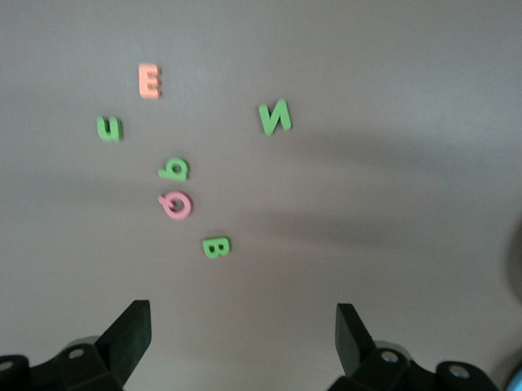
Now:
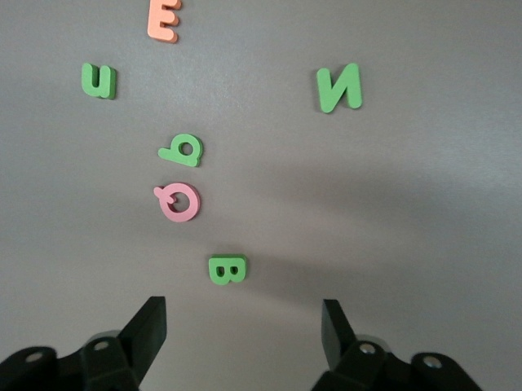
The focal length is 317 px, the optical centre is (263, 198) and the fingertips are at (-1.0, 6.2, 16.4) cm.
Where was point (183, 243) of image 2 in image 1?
[183, 232]
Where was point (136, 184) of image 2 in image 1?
[144, 196]
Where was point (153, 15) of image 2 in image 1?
[142, 81]
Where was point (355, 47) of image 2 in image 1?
[281, 88]
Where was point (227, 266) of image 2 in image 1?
[216, 244]
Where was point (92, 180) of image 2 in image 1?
[112, 197]
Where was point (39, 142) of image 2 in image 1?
[71, 175]
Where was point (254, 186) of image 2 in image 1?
[227, 188]
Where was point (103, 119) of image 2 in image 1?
[115, 154]
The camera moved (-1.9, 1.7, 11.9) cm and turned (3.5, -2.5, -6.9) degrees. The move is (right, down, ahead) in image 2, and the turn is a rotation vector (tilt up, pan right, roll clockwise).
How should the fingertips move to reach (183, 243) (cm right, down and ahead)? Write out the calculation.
Same point in image 1: (183, 232)
Lens distortion: small
Without the rotation = (183, 232) rotated by (-3.5, 2.5, 6.9) degrees = (192, 242)
Parallax in x = 192 - 183 = 9 px, too small to triangulate
Depth by eye ≈ 27.2 cm
Right of the camera = (x - centre x) · depth / focal length = (183 - 263) · 27.2 / 317 = -6.9 cm
Down from the camera = (y - centre y) · depth / focal length = (243 - 198) · 27.2 / 317 = 3.9 cm
From the fingertips = (right, down, depth) - fingertips = (-6.9, 3.9, 27.2) - (-1.0, 6.2, 16.4) = (-5.9, -2.3, 10.8) cm
Between the fingers? no
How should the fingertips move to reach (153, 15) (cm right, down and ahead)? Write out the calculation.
Same point in image 1: (142, 81)
Lens distortion: small
Without the rotation = (142, 81) rotated by (-3.5, 2.5, 6.9) degrees = (173, 92)
Parallax in y = 92 - 15 = 77 px
Pixels from centre = 92 - 198 = -106 px
Depth = (focal length · move down - pixels from centre · move ahead) / parallax = (317 · 1.7 - (-106) · 11.9) / 77 = (538.9 - (-1261.4)) / 77 = 1800.3 / 77 = 23.4 cm
Right of the camera ≈ -8.2 cm
Down from the camera ≈ -13.7 cm
From the fingertips = (right, down, depth) - fingertips = (-8.2, -13.7, 23.4) - (-1.0, 6.2, 16.4) = (-7.2, -19.9, 7.0) cm
Between the fingers? no
